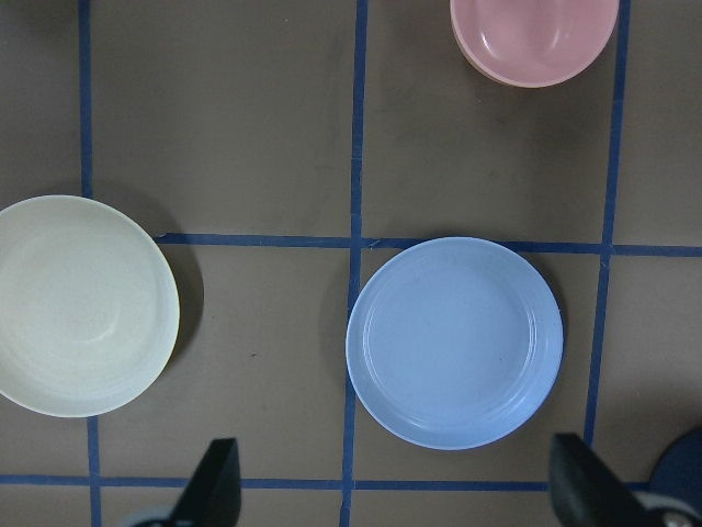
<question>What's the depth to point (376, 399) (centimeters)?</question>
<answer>Roughly 48.3 cm</answer>
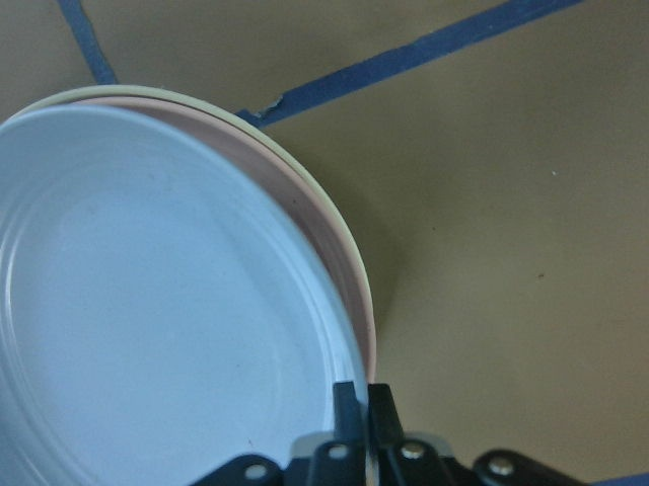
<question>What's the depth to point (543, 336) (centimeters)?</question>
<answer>Roughly 22.1 cm</answer>
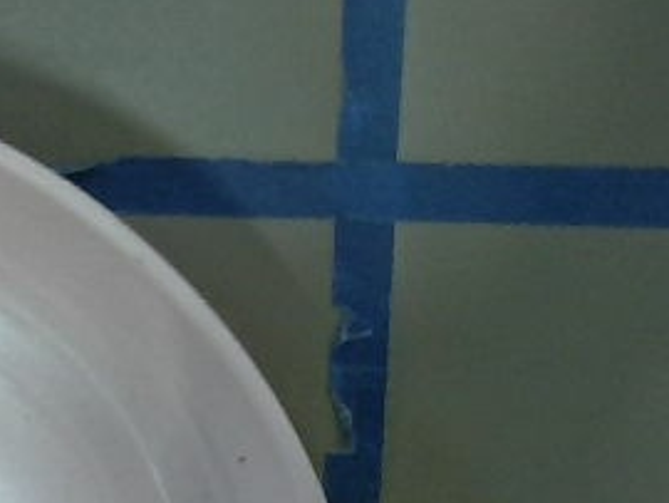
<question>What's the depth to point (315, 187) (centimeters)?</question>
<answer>Roughly 18.9 cm</answer>
